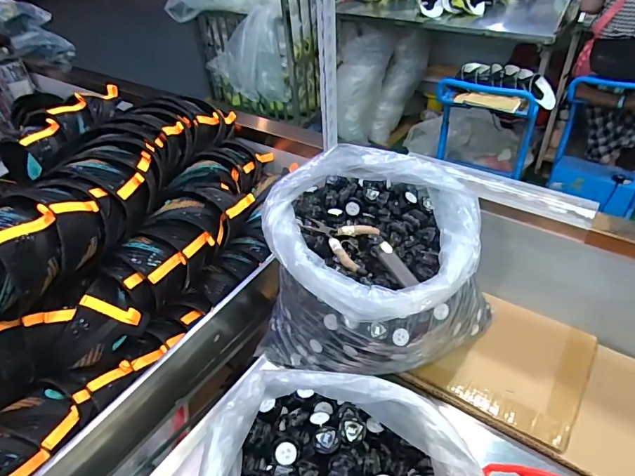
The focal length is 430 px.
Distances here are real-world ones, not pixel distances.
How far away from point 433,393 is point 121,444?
423 millimetres

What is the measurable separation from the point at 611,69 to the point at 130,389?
1939 mm

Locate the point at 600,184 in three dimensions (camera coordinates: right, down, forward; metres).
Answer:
(1.259, -0.239, 1.933)

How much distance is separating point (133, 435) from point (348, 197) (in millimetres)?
439

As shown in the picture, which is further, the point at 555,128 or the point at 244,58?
the point at 244,58

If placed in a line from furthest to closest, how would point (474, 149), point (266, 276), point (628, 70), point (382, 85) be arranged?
point (382, 85)
point (474, 149)
point (628, 70)
point (266, 276)

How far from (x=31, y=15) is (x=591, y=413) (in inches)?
75.08

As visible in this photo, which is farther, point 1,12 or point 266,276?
point 1,12

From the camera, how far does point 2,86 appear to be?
4.459 feet

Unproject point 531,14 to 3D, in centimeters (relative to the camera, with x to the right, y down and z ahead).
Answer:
(114.7, -120.0, 232.9)

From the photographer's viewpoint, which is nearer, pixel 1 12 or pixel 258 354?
pixel 258 354

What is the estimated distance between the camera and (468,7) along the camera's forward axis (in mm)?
2036

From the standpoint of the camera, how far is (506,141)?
2294 millimetres

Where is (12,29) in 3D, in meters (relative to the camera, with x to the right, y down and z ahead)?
(-0.985, -0.674, 1.405)

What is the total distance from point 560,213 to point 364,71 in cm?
218.7

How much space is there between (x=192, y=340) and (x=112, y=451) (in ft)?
0.54

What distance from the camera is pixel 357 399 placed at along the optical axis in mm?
413

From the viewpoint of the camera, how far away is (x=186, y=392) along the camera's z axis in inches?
25.18

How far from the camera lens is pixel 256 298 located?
0.73 m

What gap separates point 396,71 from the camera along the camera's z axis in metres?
2.64

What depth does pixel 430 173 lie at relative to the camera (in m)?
0.58

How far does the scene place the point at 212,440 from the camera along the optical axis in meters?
0.39

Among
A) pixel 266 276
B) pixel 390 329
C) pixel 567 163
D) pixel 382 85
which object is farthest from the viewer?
pixel 382 85
